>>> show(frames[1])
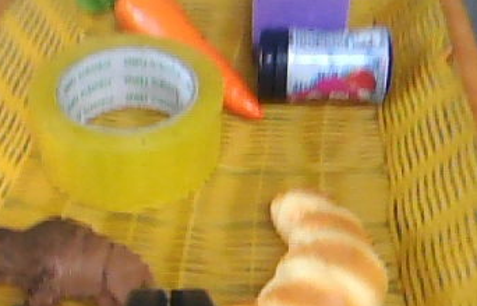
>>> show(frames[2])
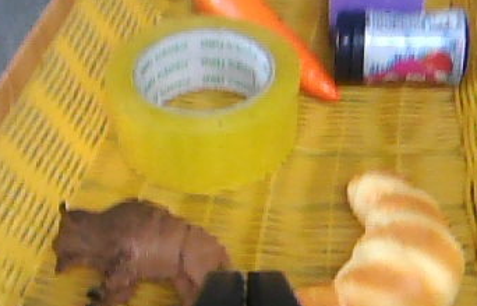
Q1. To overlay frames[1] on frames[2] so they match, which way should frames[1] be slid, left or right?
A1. right

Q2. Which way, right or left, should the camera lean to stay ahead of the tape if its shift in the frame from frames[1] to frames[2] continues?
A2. right

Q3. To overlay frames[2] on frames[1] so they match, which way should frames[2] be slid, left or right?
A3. left

